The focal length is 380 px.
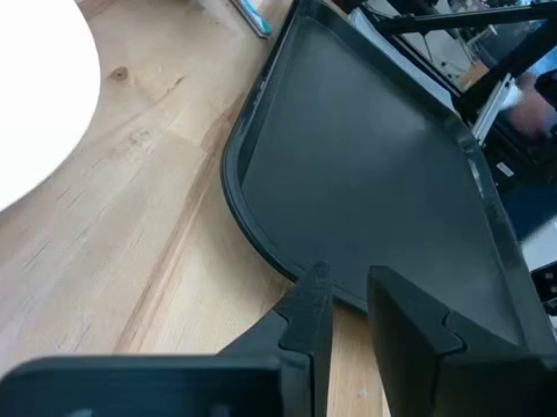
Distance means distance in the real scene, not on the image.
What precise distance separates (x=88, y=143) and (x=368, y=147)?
0.822 feet

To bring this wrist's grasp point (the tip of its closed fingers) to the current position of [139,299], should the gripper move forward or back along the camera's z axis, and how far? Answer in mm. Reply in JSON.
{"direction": "forward", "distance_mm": 75}

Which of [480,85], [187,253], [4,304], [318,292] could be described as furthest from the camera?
[480,85]

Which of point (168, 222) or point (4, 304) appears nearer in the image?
point (4, 304)

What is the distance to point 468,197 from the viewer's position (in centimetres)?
43.9

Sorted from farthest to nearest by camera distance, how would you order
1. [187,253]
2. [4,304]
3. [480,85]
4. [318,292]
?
[480,85] > [187,253] > [4,304] > [318,292]

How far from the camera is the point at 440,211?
1.252 feet

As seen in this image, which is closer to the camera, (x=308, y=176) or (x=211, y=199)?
(x=211, y=199)

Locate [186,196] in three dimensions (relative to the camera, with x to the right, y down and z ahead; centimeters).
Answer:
(-5.4, -0.7, 22.8)

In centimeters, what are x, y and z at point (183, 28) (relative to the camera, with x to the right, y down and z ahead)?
(-7.7, -14.9, 31.9)

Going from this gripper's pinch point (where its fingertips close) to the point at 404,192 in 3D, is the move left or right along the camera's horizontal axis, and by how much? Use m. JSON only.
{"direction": "right", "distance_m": 0.104}

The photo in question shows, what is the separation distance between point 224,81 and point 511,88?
614mm

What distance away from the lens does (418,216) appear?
35.3 centimetres

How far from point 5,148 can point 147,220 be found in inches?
2.64

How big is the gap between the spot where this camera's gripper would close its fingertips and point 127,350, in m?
0.113

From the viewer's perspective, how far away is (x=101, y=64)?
25.0 cm

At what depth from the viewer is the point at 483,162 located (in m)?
0.490

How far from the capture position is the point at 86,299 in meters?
0.171

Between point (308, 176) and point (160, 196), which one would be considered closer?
point (160, 196)

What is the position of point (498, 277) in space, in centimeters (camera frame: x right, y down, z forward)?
(23.0, 7.2, 37.0)

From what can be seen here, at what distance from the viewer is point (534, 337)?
0.325 meters

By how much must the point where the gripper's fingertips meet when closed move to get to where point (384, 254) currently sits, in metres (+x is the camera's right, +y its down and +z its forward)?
(0.064, 0.016, 0.185)

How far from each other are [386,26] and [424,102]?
0.725 ft

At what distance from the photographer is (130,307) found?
0.179 meters

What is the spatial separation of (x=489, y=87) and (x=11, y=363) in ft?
2.577

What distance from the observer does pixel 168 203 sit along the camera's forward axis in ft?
0.721

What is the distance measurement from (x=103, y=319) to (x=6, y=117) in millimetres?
103
